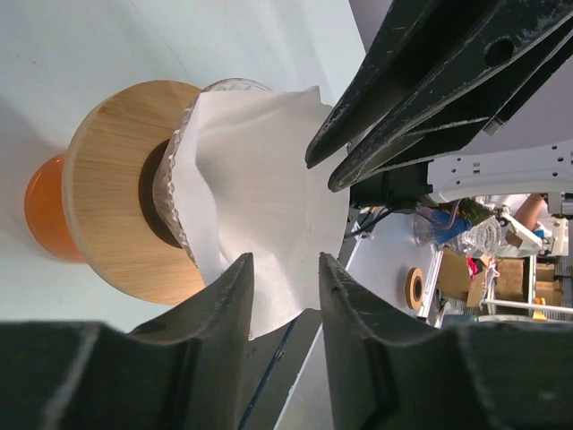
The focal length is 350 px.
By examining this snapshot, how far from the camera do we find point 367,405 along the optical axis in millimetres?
68

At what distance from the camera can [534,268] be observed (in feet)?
12.129

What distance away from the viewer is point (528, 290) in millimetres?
3693

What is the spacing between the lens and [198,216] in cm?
12.9

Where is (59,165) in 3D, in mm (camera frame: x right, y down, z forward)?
(-170, -39, 256)

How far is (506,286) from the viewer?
3904mm

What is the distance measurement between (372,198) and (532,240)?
1276mm

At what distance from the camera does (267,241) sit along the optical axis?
0.595 feet

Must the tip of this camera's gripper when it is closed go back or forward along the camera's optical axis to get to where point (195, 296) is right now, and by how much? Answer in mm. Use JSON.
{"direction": "back", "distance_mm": 53}

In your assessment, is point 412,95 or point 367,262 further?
point 367,262

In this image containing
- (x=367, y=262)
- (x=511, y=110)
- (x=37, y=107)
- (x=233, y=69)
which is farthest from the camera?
(x=367, y=262)

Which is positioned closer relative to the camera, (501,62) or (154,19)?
(501,62)

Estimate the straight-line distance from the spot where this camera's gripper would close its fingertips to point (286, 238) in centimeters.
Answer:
3.4

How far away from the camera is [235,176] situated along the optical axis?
19.8 cm

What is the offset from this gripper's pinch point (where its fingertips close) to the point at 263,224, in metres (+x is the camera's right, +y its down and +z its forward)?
(-0.012, -0.014, 0.040)

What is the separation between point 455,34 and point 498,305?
174.67 inches

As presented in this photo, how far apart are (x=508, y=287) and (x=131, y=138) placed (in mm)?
4571

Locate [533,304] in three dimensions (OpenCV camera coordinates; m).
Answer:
(2.549, 0.904, 3.623)

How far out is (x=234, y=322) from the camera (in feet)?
0.339

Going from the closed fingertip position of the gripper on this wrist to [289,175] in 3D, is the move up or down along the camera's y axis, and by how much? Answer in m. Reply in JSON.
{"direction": "up", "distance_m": 0.041}

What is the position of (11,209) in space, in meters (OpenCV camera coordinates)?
(-0.193, -0.006, 0.240)

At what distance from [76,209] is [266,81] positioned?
36.2 centimetres

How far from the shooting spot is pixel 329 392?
0.557m

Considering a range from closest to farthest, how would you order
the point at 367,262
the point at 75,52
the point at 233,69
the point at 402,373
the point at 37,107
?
the point at 402,373 → the point at 37,107 → the point at 75,52 → the point at 233,69 → the point at 367,262

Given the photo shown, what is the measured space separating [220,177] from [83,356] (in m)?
0.169

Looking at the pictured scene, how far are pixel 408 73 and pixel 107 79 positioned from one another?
0.834 feet

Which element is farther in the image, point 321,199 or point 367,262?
point 367,262
